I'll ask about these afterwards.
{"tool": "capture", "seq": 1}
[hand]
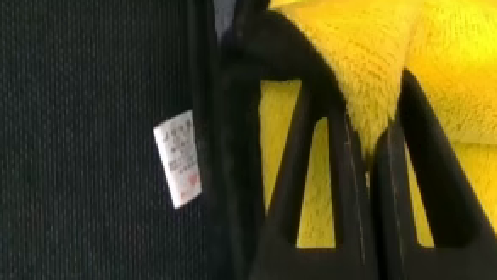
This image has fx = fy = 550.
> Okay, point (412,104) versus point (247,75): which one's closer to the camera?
point (412,104)
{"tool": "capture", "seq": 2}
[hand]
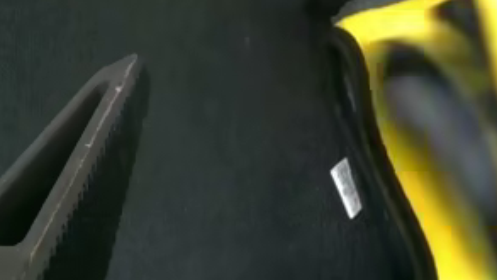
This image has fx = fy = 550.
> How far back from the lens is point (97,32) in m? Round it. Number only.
0.26
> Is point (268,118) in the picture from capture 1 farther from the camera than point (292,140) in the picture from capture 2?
No.
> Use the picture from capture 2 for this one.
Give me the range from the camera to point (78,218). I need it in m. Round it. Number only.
0.09
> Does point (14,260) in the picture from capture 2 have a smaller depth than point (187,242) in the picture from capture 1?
Yes.
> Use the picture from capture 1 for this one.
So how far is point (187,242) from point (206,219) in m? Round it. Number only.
0.01
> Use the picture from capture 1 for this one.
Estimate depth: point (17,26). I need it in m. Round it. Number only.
0.16
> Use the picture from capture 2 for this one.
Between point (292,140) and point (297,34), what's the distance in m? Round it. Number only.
0.05
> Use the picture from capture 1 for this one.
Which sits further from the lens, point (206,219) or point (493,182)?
point (206,219)
